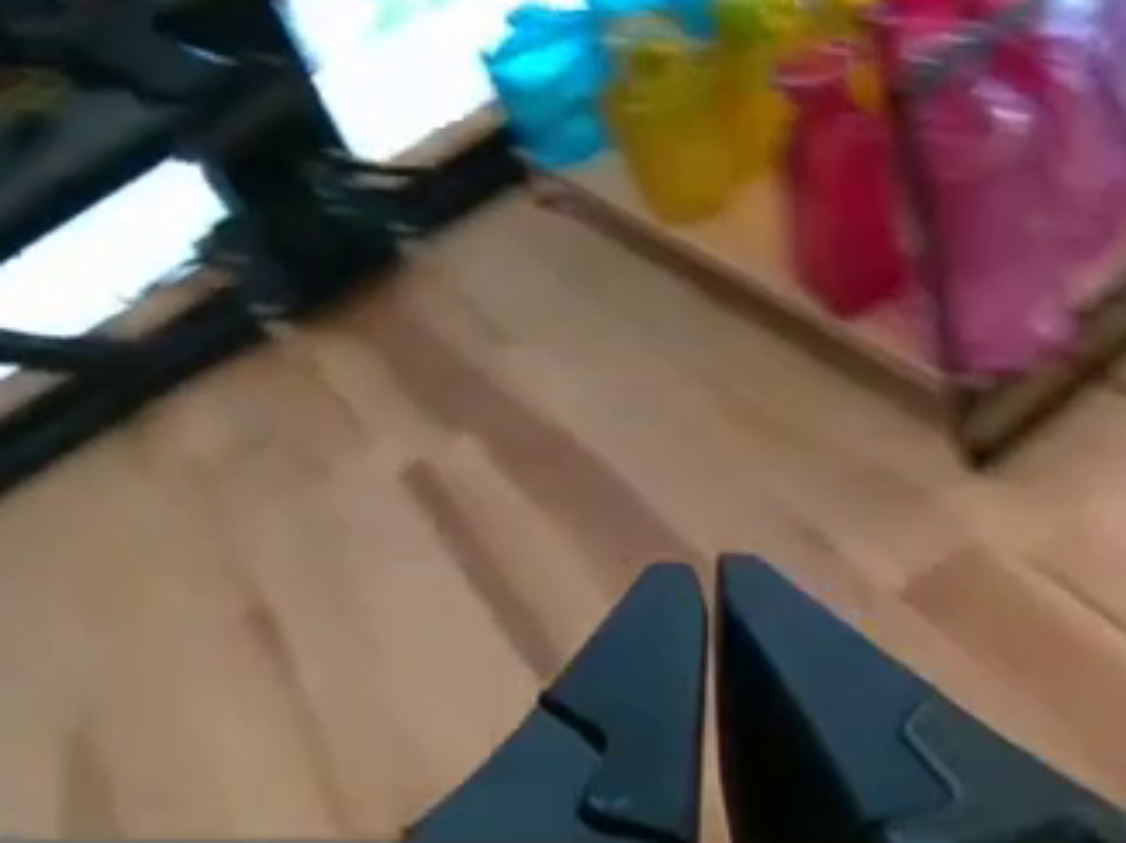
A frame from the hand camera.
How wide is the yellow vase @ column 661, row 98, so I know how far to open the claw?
About 0.055 metres.

